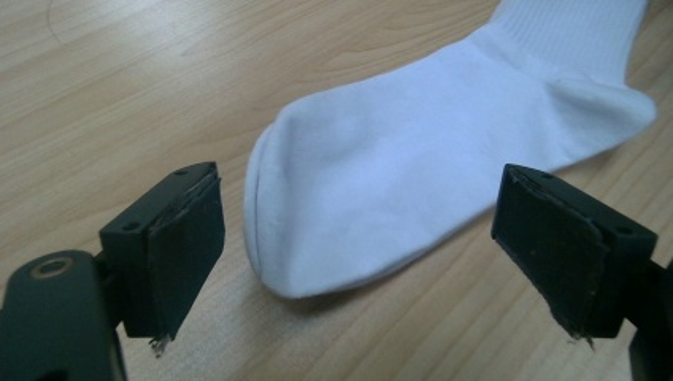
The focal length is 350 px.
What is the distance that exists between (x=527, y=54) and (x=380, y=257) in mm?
134

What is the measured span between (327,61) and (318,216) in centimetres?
9.3

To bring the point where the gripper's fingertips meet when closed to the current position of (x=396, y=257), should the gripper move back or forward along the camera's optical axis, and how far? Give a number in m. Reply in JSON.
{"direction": "forward", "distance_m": 0.021}

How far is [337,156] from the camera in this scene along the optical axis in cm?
14.8

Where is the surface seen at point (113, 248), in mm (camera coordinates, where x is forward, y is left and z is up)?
(66, 43, -11)

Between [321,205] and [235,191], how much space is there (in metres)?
0.039

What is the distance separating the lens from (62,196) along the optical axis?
145mm

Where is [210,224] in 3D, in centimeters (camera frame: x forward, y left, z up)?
(9.3, 3.4, -0.9)

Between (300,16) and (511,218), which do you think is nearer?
(511,218)

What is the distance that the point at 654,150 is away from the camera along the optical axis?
0.168m

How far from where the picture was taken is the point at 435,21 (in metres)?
0.203

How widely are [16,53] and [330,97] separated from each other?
0.170 meters

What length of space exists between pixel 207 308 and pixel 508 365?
112 millimetres

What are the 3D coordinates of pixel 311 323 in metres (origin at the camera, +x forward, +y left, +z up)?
(0.127, 0.009, -0.049)

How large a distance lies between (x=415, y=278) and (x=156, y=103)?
0.146m

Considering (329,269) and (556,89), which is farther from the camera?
(556,89)

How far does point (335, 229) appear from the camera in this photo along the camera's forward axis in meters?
0.135

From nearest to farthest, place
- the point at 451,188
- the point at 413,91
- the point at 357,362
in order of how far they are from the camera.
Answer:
1. the point at 357,362
2. the point at 451,188
3. the point at 413,91

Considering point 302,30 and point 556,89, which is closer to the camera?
point 556,89

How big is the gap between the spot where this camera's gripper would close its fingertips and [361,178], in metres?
0.039

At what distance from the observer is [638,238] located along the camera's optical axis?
64 mm

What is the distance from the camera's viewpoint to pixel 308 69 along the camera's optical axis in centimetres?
18.2

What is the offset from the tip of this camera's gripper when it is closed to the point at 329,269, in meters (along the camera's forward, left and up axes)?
(0.018, 0.007, -0.033)

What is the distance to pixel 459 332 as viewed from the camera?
0.420ft

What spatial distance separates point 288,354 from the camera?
122mm

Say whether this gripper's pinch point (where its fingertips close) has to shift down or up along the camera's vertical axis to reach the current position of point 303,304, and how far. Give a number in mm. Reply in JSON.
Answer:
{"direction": "down", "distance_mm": 47}

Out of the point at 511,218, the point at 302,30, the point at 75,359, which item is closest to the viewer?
the point at 75,359
